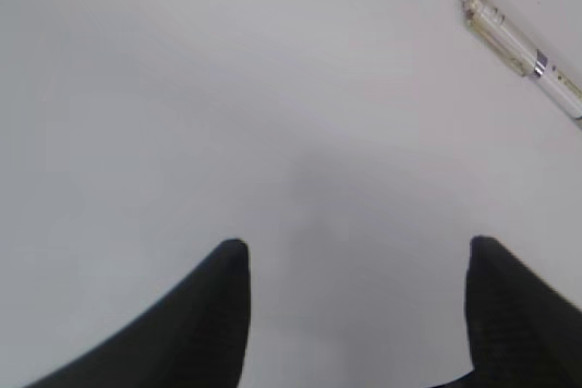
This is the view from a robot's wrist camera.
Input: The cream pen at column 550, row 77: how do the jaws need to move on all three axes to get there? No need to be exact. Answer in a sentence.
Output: To bring the fingertips to the cream pen at column 550, row 77, the gripper must move 4 inches to the right, 0 inches up and 6 inches forward.
